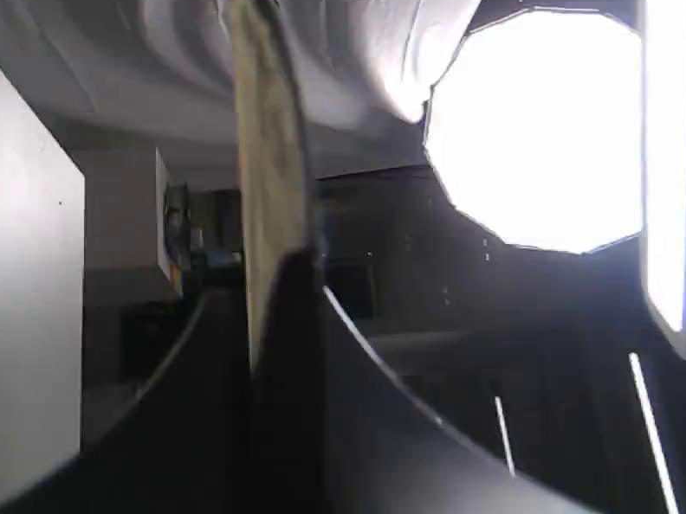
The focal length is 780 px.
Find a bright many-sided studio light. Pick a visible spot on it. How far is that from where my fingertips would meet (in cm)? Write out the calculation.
Where the fingertips would meet: pixel (262, 345), depth ≈ 12.2 cm
Bright many-sided studio light: pixel (534, 118), depth ≈ 273.7 cm
Ahead = object depth − fingertip depth = 273.7 − 12.2 = 261.5 cm
Right of the fingertips ≈ 99.0 cm
Down from the fingertips ≈ -16.2 cm
Distance = √(ahead² + right² + down²) = √(261.5² + 99.0² + (-16.2)²) = 280.1 cm
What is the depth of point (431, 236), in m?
6.36
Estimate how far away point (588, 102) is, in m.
2.72
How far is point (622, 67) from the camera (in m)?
2.74
